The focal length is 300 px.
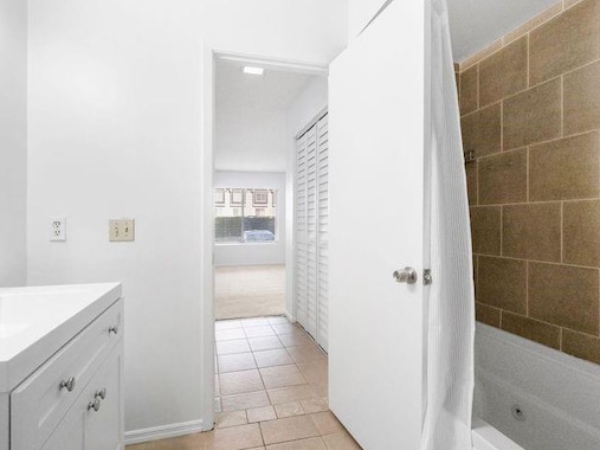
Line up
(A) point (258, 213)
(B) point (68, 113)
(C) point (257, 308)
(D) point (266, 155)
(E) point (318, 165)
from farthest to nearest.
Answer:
(A) point (258, 213), (D) point (266, 155), (C) point (257, 308), (E) point (318, 165), (B) point (68, 113)

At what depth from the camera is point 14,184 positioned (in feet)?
4.10

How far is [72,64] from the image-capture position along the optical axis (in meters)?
1.37

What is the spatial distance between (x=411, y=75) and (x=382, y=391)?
1.26 meters

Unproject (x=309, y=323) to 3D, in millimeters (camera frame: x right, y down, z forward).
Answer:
(74, 960, 2983)

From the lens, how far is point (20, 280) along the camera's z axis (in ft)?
4.25

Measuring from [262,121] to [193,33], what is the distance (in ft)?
8.37

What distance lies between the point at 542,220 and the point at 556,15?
3.12 feet

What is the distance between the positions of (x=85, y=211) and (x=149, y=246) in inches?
13.6

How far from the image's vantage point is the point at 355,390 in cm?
154

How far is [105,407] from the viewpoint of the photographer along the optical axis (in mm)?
1018

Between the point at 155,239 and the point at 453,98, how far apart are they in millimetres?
1458

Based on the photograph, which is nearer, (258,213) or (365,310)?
(365,310)

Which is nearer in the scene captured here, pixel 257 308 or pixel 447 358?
pixel 447 358

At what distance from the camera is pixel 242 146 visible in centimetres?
531

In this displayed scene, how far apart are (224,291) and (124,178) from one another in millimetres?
3561

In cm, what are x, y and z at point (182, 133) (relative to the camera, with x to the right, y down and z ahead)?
(-62, -48, 153)

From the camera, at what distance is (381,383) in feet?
4.37

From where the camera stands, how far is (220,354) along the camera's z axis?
2511 mm

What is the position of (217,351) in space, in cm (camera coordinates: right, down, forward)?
(-73, 108, 257)

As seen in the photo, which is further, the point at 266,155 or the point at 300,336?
the point at 266,155

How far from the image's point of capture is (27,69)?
51.7 inches

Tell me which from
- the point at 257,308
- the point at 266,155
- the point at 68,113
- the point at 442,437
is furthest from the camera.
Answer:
the point at 266,155
